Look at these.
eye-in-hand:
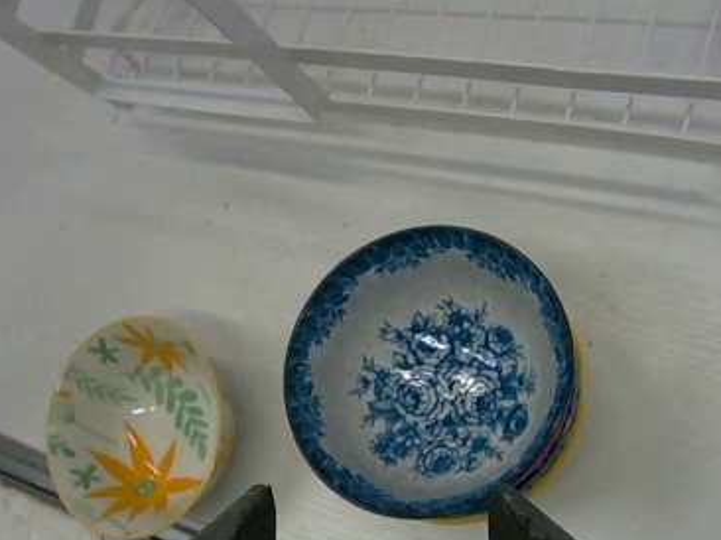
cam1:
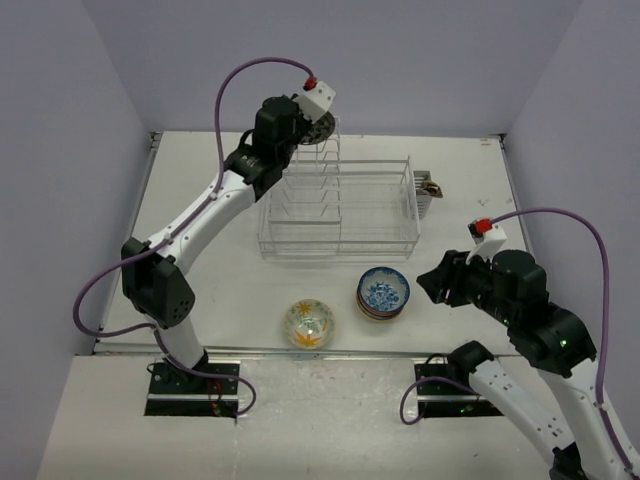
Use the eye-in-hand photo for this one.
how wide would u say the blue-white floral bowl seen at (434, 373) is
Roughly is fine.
about 118 millimeters
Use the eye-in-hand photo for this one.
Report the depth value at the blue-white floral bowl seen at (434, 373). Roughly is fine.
about 339 millimeters
